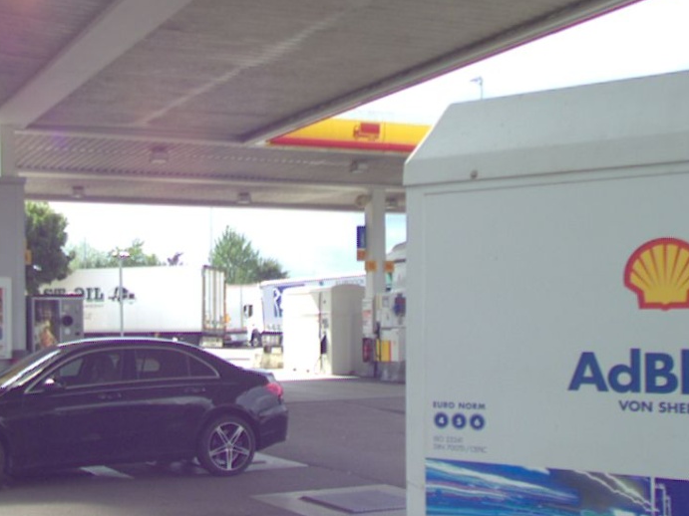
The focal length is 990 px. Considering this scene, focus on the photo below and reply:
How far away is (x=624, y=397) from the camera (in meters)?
3.45

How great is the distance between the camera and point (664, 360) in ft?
11.2

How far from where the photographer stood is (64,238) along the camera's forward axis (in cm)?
4425

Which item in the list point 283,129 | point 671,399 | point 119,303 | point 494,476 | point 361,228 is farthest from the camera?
point 119,303

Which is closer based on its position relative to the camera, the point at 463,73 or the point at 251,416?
the point at 463,73

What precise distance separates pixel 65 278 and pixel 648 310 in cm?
4290

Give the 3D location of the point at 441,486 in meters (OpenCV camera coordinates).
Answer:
(0.90, 2.14, 9.79)

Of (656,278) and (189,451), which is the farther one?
(189,451)

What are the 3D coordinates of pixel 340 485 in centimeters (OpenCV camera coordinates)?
(-5, 221, 999)

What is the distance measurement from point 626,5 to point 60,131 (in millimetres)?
15440

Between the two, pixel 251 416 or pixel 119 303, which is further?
pixel 119 303

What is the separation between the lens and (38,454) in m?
9.23

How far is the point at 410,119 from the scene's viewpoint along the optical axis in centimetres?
2165

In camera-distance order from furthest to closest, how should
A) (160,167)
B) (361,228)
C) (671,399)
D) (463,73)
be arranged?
1. (361,228)
2. (160,167)
3. (463,73)
4. (671,399)

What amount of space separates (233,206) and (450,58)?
26.7m

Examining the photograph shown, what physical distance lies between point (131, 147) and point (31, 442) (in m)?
11.7

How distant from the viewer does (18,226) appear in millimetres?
16686

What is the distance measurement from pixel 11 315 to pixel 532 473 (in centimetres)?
947

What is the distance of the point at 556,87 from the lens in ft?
12.1

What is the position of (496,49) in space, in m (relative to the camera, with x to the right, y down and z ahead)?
(0.52, -0.72, 3.76)

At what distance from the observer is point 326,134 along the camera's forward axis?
20513 millimetres

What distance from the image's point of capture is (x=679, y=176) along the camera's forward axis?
3419 mm

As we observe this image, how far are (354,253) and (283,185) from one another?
9.15ft
